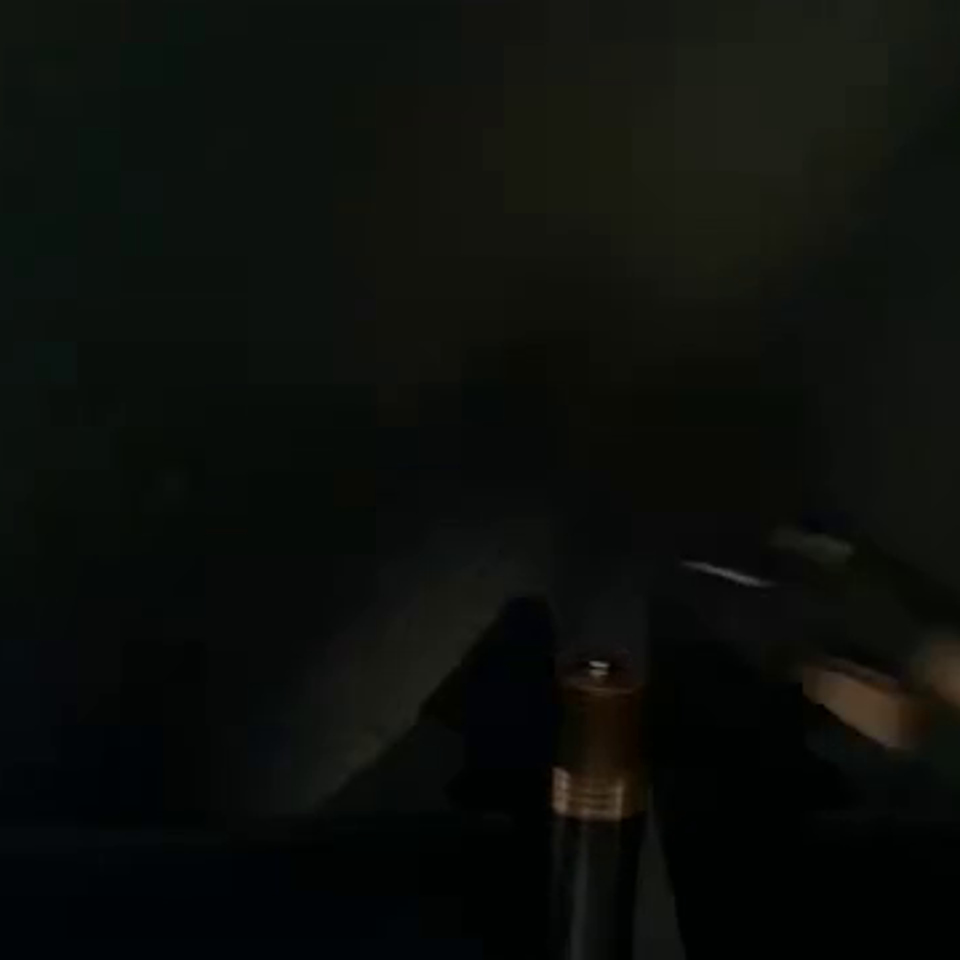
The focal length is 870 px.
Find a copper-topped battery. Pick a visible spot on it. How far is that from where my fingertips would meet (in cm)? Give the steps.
Where the fingertips would meet: at (590, 639), depth ≈ 11.0 cm
Copper-topped battery: at (601, 764), depth ≈ 9.9 cm
Forward = object depth − fingertip depth = 9.9 − 11.0 = -1.1 cm
Right of the fingertips ≈ 0.0 cm
Down from the fingertips ≈ 1.3 cm
Straight-line distance = √(forward² + right² + down²) = √((-1.1)² + 0.0² + 1.3²) = 1.7 cm
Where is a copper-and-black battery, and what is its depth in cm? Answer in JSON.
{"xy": [601, 684], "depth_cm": 9.9}
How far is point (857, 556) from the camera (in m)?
0.174
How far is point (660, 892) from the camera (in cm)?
18.4
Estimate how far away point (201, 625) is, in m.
0.181
